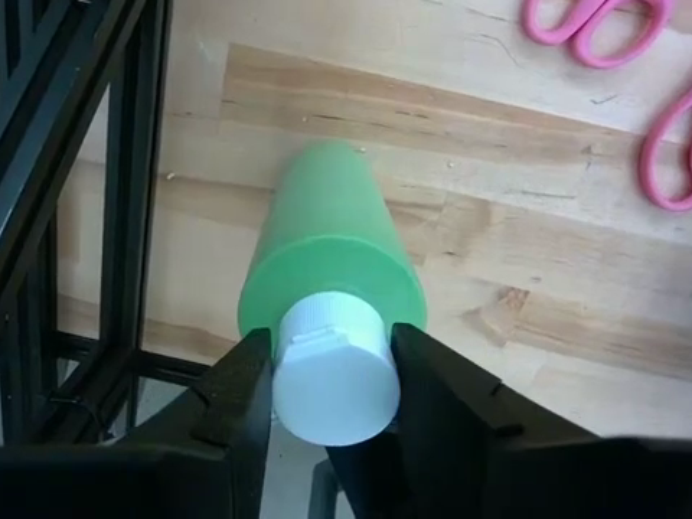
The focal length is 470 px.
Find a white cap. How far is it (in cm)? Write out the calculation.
Location: (335, 375)
Edges: (335, 291), (335, 444)
Span in the image = 444 - 291 = 153 px
Actual span: about 3.4 cm
Distance = focal length * actual span / span in the image = 470 * 3.4 / 153 = 10.4 cm
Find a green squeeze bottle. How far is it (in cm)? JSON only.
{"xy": [332, 286], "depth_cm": 11.7}
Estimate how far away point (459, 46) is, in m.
0.22
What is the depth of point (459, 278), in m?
0.27
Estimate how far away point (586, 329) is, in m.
0.27
